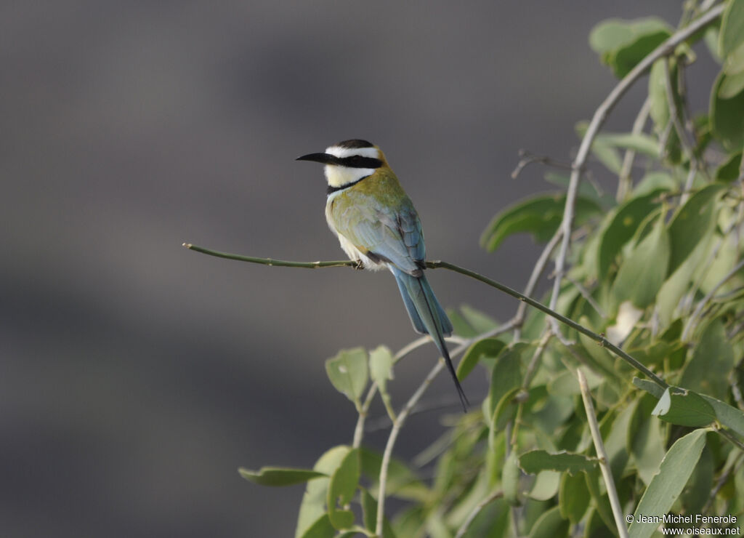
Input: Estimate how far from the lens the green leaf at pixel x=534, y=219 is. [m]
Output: 1.081 m
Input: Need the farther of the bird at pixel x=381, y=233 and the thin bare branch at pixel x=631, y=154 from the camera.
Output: the thin bare branch
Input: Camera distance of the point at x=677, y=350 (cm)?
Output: 86.9 cm
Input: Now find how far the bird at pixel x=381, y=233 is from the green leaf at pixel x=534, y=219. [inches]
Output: 9.2 in
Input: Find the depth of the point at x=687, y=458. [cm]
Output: 74.8 cm
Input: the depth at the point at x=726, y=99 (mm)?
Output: 947 mm
